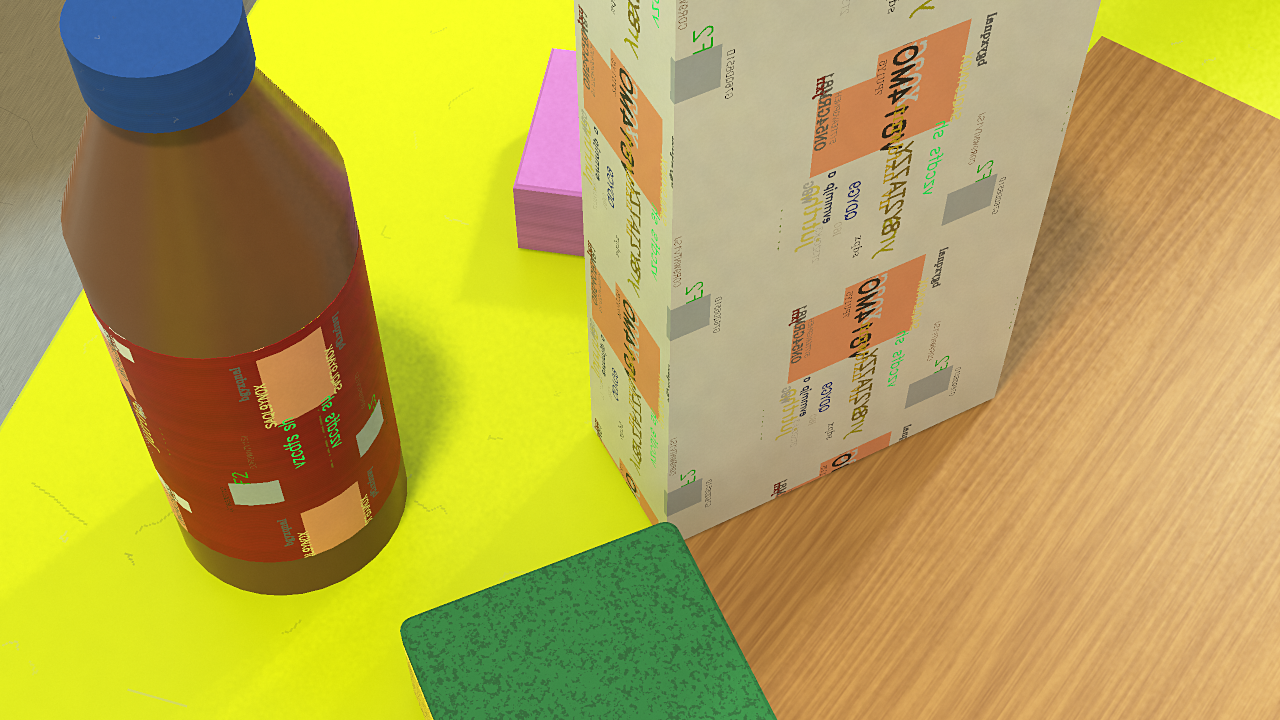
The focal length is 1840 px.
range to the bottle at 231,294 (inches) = 12.9
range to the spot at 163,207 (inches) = 12.5
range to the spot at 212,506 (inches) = 15.1
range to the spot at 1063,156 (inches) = 19.2
